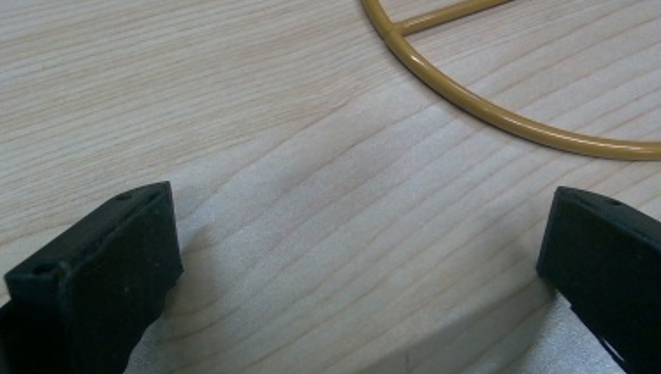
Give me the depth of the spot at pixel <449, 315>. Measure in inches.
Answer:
The camera is separated from the spot at pixel <449, 315> by 3.7 inches.
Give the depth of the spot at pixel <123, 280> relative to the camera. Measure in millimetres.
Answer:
The range from the camera to the spot at pixel <123, 280> is 66 millimetres.
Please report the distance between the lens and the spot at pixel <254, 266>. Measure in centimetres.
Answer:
Seen from the camera, the spot at pixel <254, 266> lies at a depth of 9.8 centimetres.
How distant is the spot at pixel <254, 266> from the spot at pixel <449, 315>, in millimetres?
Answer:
The spot at pixel <449, 315> and the spot at pixel <254, 266> are 50 millimetres apart.
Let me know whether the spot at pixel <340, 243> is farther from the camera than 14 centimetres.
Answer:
No
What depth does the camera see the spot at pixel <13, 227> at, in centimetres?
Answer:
From the viewpoint of this photo, the spot at pixel <13, 227> is 10.1 centimetres away.
